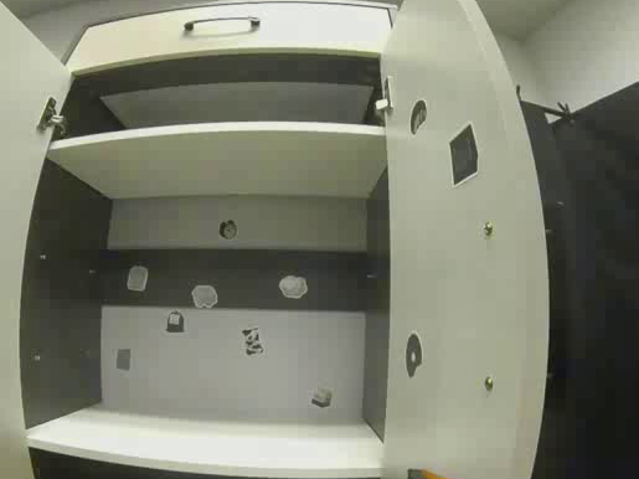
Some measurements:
The distance between the camera and the spot at 139,331 comes out to 64.7 cm.
Of the spot at 515,253 and the spot at 194,439, nearest the camera position is the spot at 515,253.
The spot at 215,36 sits 51.4 cm from the camera.
Seen from the camera, the spot at 325,358 lies at a depth of 65.9 cm.
distance from the spot at 194,439 to the spot at 215,36 is roughly 64.9 cm
